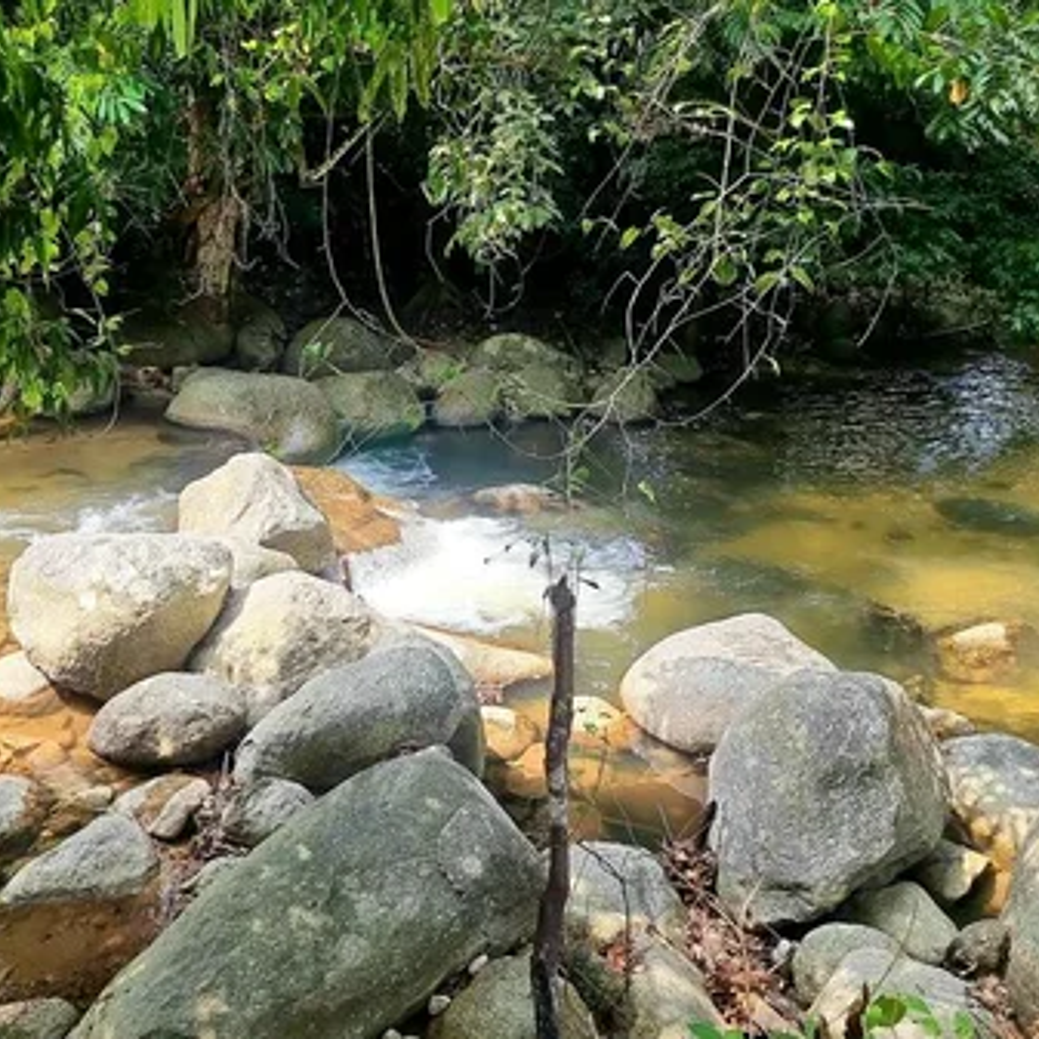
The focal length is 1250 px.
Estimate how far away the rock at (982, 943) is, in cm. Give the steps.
Edges: (948, 951), (1007, 951)
Physical size: about 18.8 cm
Size in pixels = 1007 - 948 = 59 px
Distance = focal length * physical size / size in pixels = 1250 * 18.8 / 59 = 398.3 cm
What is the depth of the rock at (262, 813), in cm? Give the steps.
Edges: (225, 841), (299, 784)
Physical size: about 35.0 cm
Size in pixels = sqrt((299 - 225)^2 + (841 - 784)^2) = 93 px
Distance = focal length * physical size / size in pixels = 1250 * 35.0 / 93 = 470.4 cm
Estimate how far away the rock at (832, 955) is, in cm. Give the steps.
Edges: (796, 999), (899, 943)
Physical size: about 36.4 cm
Size in pixels = sqrt((899 - 796)^2 + (999 - 943)^2) = 117 px
Distance = focal length * physical size / size in pixels = 1250 * 36.4 / 117 = 388.9 cm
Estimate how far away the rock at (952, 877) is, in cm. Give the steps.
Edges: (979, 852), (935, 898)
Physical size: about 23.0 cm
Size in pixels = sqrt((979 - 935)^2 + (898 - 852)^2) = 64 px
Distance = focal length * physical size / size in pixels = 1250 * 23.0 / 64 = 449.2 cm
